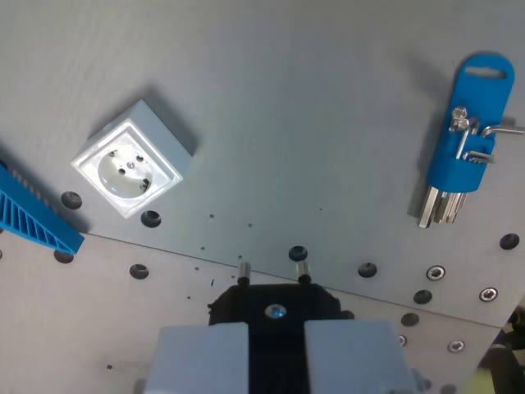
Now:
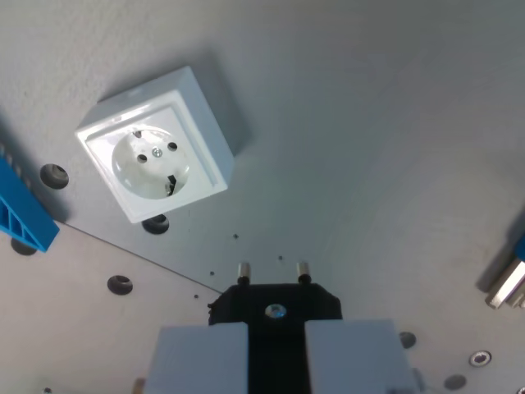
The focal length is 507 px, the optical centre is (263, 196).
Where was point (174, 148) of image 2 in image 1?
[141, 159]
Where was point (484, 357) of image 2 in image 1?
[439, 271]
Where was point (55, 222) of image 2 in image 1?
[80, 233]
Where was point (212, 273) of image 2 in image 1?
[203, 248]
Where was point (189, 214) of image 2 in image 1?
[173, 206]
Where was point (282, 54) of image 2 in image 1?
[203, 75]
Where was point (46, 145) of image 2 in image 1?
[60, 179]
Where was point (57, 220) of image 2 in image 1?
[82, 232]
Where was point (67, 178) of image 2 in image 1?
[81, 200]
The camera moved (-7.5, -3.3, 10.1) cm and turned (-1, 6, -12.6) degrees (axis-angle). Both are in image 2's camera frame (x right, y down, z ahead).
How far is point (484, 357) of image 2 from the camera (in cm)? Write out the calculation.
Match in image 1: (439, 271)
Lens distortion: small
With the camera's turn undone = (439, 271) rotated by (1, -6, 12.6) degrees = (363, 290)
Parallax in x = 363 - 484 = -121 px
Pixels from centre = 363 - 263 = 100 px
Depth = (focal length · move right - pixels from centre · move ahead) / parallax = (507 · (-7.5) - 100 · 10.1) / (-121) = (-3802.5 - 1010) / (-121) = -4812.5 / (-121) = 39.8 cm
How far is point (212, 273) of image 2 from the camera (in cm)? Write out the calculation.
Match in image 1: (203, 248)
Lens distortion: small
With the camera's turn undone = (203, 248) rotated by (1, -6, 12.6) degrees = (140, 220)
Parallax in x = 140 - 212 = -72 px
Pixels from centre = 140 - 263 = -123 px
Depth = (focal length · move right - pixels from centre · move ahead) / parallax = (507 · (-7.5) - (-123) · 10.1) / (-72) = (-3802.5 - (-1242.3)) / (-72) = -2560.2 / (-72) = 35.6 cm
